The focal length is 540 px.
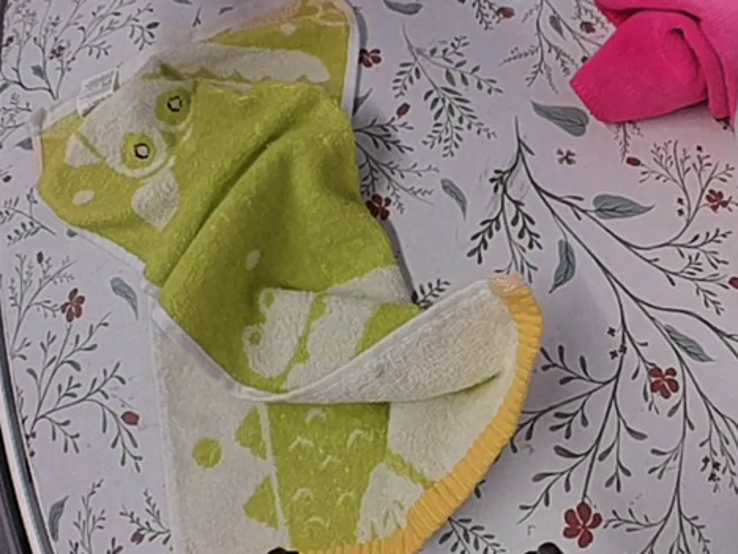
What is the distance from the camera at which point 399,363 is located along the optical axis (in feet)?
0.682

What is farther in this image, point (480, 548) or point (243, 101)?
point (243, 101)

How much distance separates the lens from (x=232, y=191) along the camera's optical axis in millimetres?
234

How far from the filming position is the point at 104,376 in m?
0.263

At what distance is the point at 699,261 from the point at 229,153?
0.781 feet

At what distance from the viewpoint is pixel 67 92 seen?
348 millimetres

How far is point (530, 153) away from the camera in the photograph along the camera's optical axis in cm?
26.9

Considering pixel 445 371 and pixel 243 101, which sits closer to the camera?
pixel 445 371

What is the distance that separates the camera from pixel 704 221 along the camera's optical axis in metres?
0.241

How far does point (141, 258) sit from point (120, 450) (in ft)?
0.341

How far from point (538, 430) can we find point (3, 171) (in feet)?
1.289

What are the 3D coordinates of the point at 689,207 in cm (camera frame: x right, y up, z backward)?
(16.7, 3.8, -24.5)

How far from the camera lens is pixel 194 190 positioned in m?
0.249

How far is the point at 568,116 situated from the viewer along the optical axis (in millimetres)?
274

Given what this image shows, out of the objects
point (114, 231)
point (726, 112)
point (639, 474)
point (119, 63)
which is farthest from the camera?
point (119, 63)

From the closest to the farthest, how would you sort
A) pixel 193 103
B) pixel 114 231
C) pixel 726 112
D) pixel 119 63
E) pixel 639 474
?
pixel 639 474 < pixel 726 112 < pixel 114 231 < pixel 193 103 < pixel 119 63

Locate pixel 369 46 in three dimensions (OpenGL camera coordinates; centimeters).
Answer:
(-0.1, 14.2, -31.2)

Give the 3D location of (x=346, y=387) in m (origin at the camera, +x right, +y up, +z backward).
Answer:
(-0.009, -0.043, -0.209)

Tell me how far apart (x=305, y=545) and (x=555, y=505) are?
0.112 metres

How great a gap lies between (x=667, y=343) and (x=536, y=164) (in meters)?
0.112

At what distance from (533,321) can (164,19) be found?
1.130ft

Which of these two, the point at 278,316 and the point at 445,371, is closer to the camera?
the point at 445,371

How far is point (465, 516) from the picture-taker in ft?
0.701
